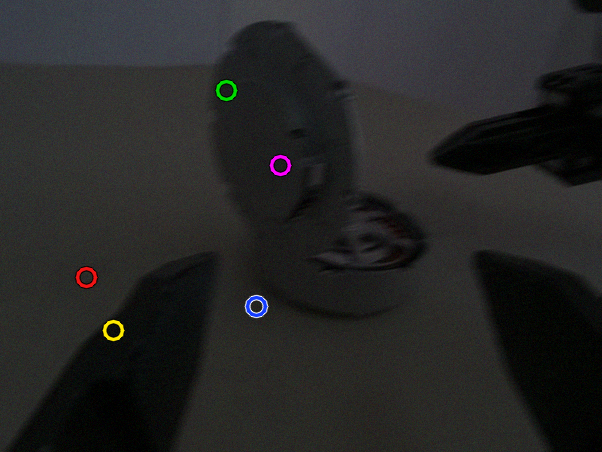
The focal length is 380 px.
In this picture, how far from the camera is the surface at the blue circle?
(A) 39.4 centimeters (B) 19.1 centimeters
(B)
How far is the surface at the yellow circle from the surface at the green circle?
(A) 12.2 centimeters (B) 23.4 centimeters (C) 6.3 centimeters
(A)
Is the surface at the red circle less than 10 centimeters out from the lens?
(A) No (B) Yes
(A)
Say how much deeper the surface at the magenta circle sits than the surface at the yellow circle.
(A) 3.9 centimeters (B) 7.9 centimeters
(B)
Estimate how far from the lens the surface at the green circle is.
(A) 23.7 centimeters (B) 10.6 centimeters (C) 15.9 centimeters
(C)
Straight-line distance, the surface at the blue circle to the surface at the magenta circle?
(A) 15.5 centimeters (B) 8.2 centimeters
(B)
